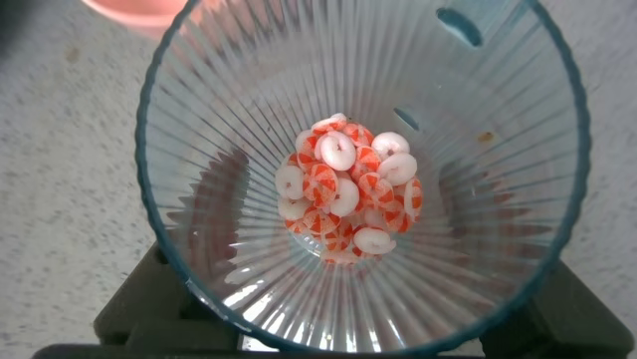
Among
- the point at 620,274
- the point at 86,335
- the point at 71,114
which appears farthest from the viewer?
the point at 71,114

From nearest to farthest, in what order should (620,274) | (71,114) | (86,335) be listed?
(620,274)
(86,335)
(71,114)

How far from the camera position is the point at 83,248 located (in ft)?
0.75

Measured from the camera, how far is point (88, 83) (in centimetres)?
24.8

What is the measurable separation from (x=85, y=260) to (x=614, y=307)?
1.124ft

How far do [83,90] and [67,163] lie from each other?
2.27 inches

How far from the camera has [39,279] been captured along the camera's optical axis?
9.03 inches

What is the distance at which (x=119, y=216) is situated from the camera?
0.23 m

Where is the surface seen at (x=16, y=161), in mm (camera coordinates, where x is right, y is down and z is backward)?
(-230, -17, -245)

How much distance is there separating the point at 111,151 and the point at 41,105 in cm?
7.5

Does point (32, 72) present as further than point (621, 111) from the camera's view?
Yes

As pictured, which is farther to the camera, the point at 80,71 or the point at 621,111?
the point at 80,71

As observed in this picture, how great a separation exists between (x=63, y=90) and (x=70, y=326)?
6.93 inches

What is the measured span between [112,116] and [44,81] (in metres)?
0.07

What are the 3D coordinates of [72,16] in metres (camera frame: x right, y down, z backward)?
(-0.197, -0.134, -0.258)

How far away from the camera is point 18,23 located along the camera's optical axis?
26.3 cm

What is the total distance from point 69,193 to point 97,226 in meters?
0.04

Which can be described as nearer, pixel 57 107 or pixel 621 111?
pixel 621 111

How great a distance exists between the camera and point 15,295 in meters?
0.23

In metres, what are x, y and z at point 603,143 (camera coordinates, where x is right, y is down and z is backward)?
(0.181, -0.025, -0.201)

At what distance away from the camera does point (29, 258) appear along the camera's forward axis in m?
0.23

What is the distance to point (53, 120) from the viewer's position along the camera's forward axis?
247 millimetres

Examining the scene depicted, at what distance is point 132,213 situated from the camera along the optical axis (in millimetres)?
229
